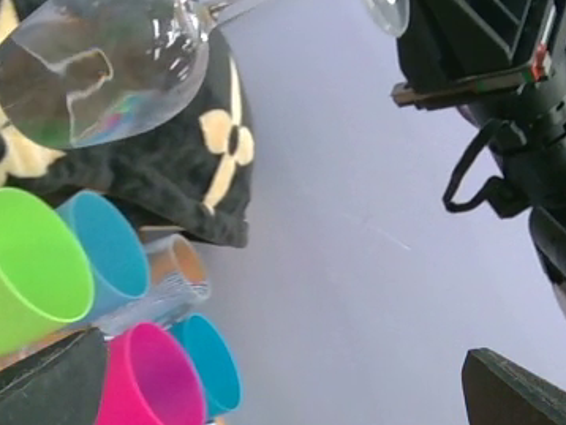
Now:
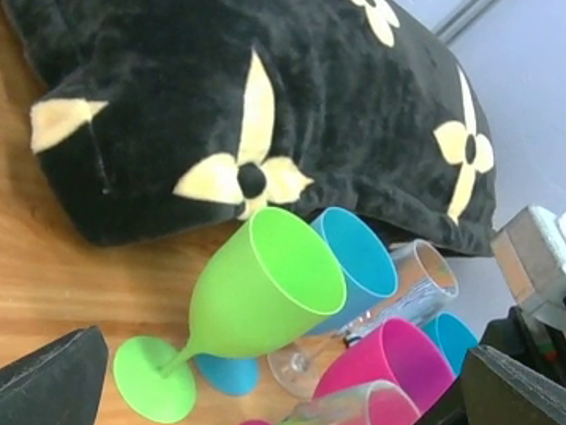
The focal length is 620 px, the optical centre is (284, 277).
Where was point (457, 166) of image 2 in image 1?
[219, 156]
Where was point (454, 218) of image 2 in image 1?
[210, 208]
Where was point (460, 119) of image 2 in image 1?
[227, 108]
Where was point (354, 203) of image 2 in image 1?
[109, 183]
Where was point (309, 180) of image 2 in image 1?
[59, 154]
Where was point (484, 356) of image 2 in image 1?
on the gripper
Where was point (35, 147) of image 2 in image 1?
out of view
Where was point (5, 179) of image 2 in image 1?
out of view
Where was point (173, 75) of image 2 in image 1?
out of view
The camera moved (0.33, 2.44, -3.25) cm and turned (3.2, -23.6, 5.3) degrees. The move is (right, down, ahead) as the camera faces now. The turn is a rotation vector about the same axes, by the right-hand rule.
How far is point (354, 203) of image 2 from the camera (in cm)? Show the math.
Match in image 1: (109, 183)
Lens distortion: small
Corrected for the turn = (109, 183) rotated by (-3.2, 23.6, -5.3) degrees = (363, 225)
Parallax in y = 225 − 203 = 22 px
Pixels from centre = 225 − 277 = -52 px
Depth = (focal length × move down − pixels from centre × move ahead) ÷ parallax = (620 × 2.44 − (-52) × (-3.25)) ÷ 22 = (1512.8 − 169) ÷ 22 = 1343.8 ÷ 22 = 61.1 cm
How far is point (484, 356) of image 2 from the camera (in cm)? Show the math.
Match in image 1: it moves with the camera, so can't triangulate
Depth by eye ≈ 13.6 cm
